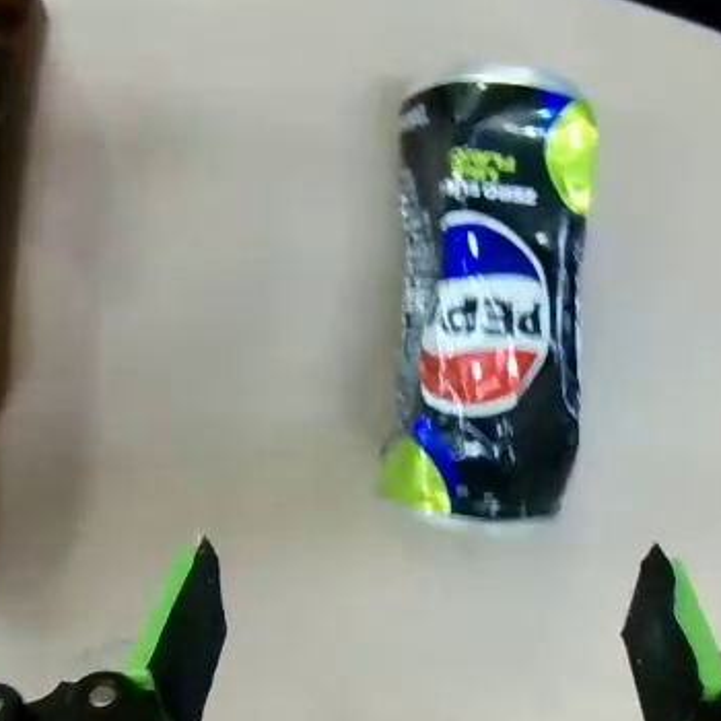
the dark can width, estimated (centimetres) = 4.6
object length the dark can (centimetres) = 11.1
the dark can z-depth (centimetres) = 17.6
